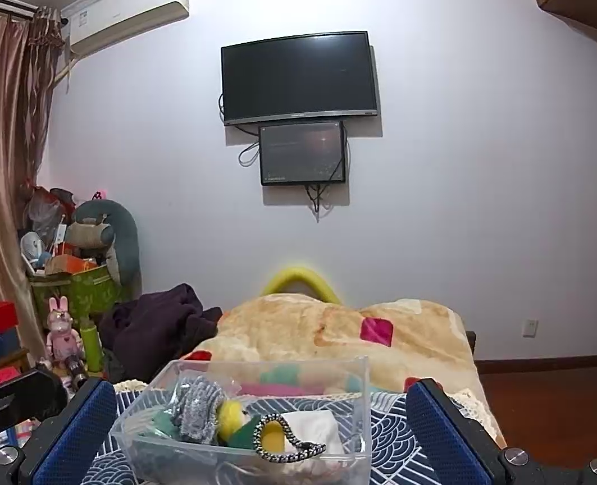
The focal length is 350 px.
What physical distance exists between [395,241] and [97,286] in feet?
4.928

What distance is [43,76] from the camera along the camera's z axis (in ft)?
5.400

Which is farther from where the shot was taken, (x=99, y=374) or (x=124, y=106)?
(x=124, y=106)

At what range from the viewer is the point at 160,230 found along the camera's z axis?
1.808 meters

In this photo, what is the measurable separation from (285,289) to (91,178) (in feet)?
4.463

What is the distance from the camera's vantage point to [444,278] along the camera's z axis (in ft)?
5.249

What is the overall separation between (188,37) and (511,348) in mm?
2441

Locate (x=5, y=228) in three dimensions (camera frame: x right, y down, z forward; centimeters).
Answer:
(-157.5, -13.9, 139.4)

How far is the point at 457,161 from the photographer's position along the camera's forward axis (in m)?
1.512

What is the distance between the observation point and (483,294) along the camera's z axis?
157.5 cm

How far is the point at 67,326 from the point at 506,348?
206.0 cm

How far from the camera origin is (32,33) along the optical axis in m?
1.461

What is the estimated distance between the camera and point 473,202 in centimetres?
152.6

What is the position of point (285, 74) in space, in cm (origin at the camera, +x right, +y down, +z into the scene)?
(-4.2, -79.9, 151.6)

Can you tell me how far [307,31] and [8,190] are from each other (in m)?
1.879

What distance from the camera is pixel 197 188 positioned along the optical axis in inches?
68.60

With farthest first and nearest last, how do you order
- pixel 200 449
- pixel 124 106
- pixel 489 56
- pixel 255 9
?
pixel 124 106 → pixel 255 9 → pixel 489 56 → pixel 200 449

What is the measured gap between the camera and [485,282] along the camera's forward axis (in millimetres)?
1565

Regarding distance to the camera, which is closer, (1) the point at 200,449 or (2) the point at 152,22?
(1) the point at 200,449

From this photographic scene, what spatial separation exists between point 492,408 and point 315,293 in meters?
1.062

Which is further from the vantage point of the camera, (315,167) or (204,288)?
(204,288)

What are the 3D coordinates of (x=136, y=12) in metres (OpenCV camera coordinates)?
(-0.857, -1.363, 1.512)

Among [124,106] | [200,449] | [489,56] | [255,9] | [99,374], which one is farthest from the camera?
[124,106]
